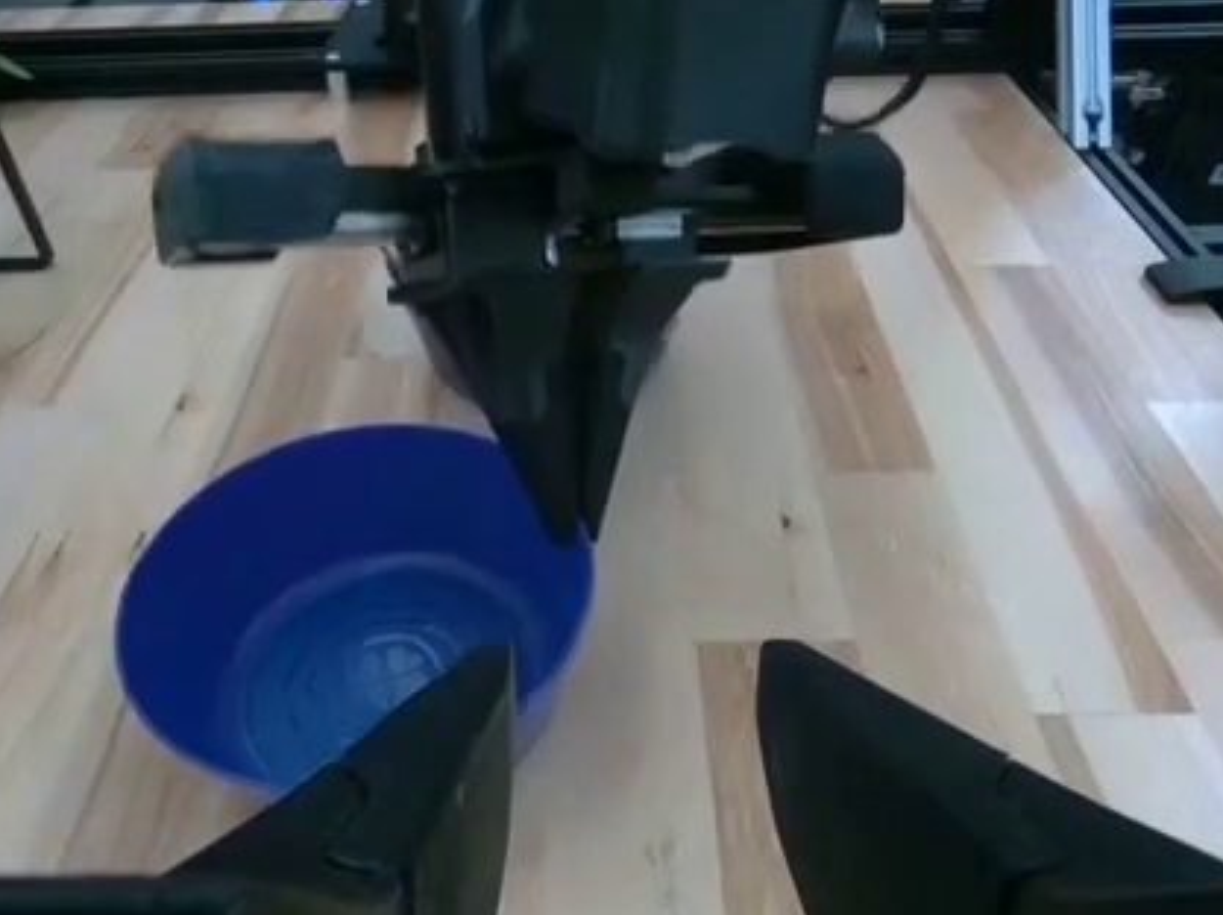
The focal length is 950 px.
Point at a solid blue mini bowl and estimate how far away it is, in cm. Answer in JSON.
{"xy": [353, 561], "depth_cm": 28.5}
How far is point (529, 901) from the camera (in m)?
0.226
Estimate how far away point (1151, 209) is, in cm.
45.7
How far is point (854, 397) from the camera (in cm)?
36.1
